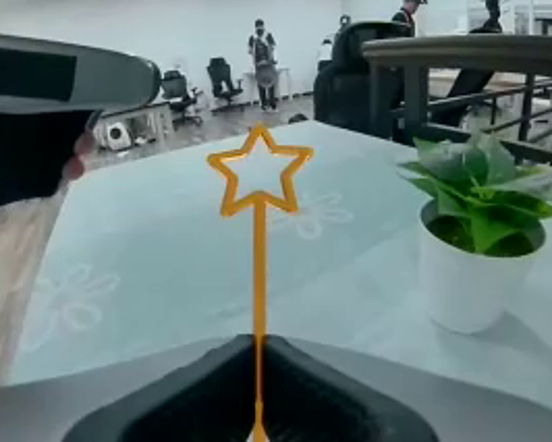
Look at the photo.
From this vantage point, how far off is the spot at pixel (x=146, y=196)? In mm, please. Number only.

616

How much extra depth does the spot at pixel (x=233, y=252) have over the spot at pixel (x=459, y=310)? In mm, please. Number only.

171

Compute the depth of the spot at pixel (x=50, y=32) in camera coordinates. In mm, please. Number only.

3945

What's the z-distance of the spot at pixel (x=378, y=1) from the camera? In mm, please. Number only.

4820

